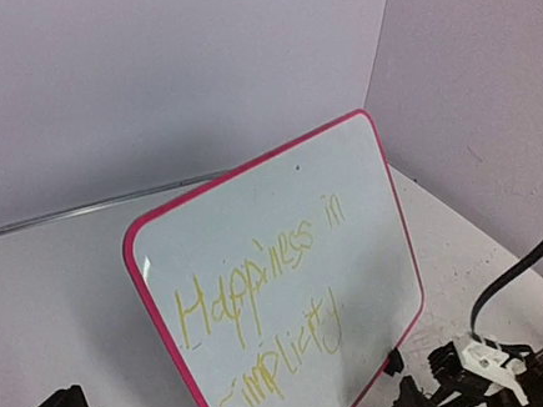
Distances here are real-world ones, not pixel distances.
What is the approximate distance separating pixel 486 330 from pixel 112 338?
51.1 cm

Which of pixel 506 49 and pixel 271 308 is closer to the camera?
pixel 271 308

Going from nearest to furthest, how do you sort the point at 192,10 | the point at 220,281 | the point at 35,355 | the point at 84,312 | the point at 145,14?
the point at 220,281
the point at 35,355
the point at 84,312
the point at 145,14
the point at 192,10

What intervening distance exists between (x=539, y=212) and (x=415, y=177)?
304 mm

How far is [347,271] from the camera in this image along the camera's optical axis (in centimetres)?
42.0

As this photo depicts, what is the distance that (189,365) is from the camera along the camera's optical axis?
0.909 feet

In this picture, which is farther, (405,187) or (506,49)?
(405,187)

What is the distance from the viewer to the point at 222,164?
839 mm

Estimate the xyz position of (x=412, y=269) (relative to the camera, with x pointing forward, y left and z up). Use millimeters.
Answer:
(529, -184, -85)

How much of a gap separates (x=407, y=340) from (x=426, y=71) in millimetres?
559

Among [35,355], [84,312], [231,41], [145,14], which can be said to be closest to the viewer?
[35,355]

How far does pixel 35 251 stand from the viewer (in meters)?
0.563

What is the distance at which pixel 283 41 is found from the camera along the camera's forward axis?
0.761 meters

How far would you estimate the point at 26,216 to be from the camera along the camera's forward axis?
0.648 metres

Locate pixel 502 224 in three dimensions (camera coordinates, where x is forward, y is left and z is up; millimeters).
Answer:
(751, -453, -41)

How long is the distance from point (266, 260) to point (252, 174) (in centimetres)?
7.0

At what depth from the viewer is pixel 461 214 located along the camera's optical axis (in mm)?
831

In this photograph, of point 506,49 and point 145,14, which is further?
point 506,49

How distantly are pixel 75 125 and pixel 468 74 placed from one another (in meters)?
0.717

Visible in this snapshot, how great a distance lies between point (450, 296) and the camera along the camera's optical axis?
0.603 meters

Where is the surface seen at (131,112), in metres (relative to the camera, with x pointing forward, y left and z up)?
(0.666, 0.230, 0.150)

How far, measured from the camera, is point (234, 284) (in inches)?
12.28

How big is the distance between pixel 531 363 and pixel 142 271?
12.68 inches
